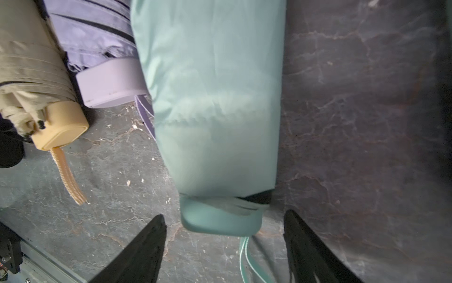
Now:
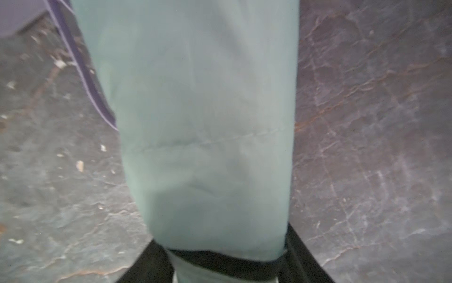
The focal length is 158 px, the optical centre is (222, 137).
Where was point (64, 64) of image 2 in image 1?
[136, 128]
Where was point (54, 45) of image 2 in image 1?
[134, 116]
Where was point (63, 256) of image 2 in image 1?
[106, 224]
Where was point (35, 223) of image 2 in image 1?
[99, 199]
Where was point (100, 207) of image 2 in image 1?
[131, 210]
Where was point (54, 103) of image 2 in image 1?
[126, 145]
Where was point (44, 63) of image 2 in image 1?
[127, 123]
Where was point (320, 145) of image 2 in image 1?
[274, 253]
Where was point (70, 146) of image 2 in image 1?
[126, 170]
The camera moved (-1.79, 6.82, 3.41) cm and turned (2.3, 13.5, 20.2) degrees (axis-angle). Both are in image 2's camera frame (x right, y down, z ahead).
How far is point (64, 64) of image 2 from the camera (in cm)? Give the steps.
In image 1: (136, 128)
Lens distortion: small, but non-square pixels can throw off triangulation
Depth by eye ≈ 8.7 cm
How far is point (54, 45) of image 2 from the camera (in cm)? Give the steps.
In image 1: (134, 116)
Lens distortion: small, but non-square pixels can throw off triangulation
Depth by eye ≈ 8.6 cm
